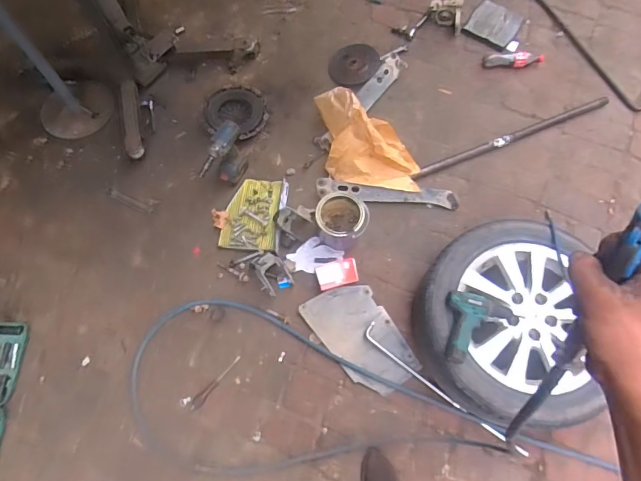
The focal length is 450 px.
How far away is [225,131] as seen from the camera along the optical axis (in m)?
1.348

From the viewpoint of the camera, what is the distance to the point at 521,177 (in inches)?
59.33

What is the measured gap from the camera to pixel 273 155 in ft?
5.212

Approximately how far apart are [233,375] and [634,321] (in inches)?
47.63

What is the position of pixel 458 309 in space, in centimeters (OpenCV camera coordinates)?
(35.8, 18.0, 115.9)

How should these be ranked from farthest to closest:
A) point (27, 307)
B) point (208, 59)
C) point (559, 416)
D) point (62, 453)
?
point (208, 59) → point (27, 307) → point (62, 453) → point (559, 416)

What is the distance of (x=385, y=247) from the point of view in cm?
151.1

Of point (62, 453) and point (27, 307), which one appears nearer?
point (62, 453)

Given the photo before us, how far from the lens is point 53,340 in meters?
1.428

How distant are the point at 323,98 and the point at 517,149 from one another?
0.678 m

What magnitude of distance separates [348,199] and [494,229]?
1.481 ft

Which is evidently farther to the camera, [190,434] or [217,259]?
[217,259]

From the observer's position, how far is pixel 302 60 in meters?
1.784

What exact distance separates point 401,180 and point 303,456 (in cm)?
90.1

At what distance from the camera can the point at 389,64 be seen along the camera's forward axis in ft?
5.243

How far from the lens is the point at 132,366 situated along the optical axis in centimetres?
140.3

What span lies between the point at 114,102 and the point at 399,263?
3.925 feet

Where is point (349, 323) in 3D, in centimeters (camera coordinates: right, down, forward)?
(9.1, 25.7, 138.6)

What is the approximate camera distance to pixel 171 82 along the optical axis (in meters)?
1.706

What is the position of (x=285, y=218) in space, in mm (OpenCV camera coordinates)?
(-116, -70, 1464)

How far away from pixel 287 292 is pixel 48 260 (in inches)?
32.56

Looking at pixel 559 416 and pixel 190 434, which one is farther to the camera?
pixel 190 434

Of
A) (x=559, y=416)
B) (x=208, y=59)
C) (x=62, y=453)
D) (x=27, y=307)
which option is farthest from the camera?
(x=208, y=59)
